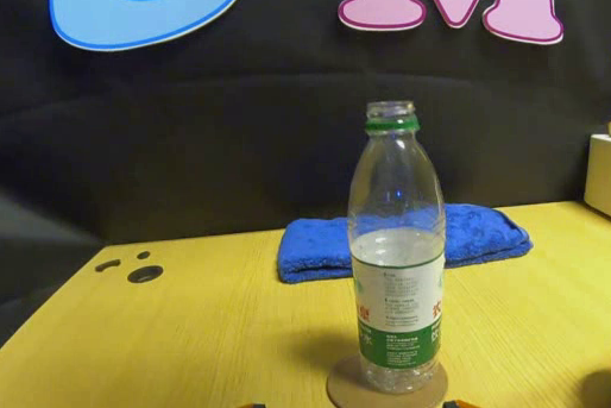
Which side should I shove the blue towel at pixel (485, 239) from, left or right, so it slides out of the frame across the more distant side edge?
right

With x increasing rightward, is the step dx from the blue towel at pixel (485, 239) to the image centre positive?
no

